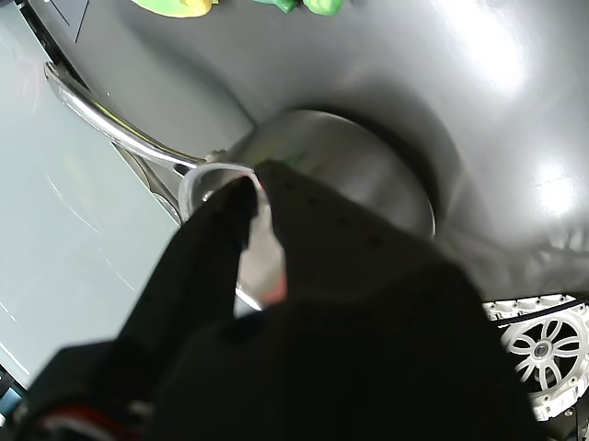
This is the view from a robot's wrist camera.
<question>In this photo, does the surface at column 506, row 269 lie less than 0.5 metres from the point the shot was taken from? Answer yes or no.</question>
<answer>yes</answer>
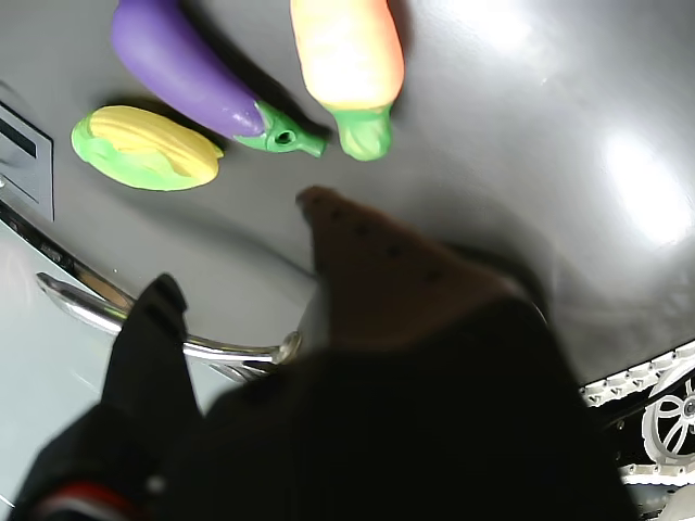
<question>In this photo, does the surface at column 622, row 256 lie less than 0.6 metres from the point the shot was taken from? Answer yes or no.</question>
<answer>yes</answer>
